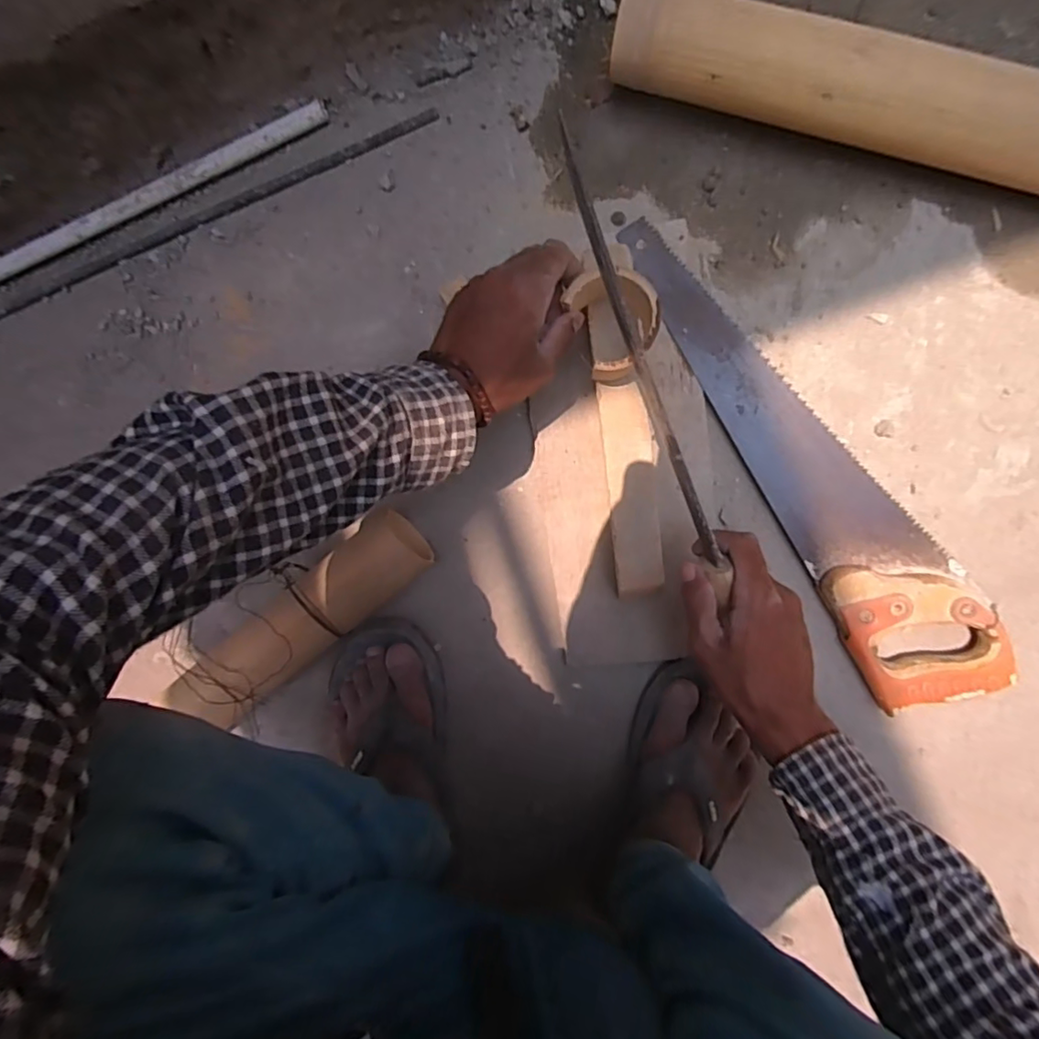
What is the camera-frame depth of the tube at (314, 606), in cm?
52.1
